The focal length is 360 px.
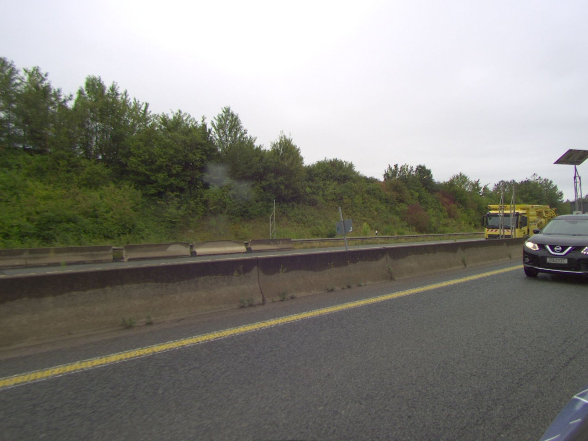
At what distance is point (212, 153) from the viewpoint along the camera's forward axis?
3367cm

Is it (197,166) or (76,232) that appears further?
(197,166)

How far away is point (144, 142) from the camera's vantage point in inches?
1284

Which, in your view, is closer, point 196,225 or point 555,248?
point 555,248

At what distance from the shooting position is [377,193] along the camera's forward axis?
5276 centimetres

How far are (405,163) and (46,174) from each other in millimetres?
51492

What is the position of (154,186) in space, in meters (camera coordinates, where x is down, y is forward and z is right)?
(-2.90, 32.14, -12.34)

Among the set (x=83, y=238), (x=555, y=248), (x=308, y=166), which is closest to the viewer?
(x=555, y=248)

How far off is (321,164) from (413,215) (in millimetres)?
14786

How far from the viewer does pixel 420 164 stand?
65416 millimetres

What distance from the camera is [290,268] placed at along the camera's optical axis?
721cm

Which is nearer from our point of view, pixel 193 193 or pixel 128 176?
pixel 128 176

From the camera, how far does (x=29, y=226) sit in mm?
22051

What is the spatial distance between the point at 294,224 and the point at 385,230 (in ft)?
41.3

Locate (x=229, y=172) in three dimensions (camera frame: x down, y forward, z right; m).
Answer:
(-4.70, 37.32, -6.57)

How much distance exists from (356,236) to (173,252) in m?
19.0

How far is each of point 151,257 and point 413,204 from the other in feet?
133

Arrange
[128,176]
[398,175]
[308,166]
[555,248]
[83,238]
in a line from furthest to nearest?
[398,175]
[308,166]
[128,176]
[83,238]
[555,248]

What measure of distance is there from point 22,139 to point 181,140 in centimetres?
1211

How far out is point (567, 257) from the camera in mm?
8731

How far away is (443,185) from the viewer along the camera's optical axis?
227 ft

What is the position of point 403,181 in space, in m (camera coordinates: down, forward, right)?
(-6.14, 59.30, 17.78)

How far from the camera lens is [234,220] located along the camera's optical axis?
115 ft
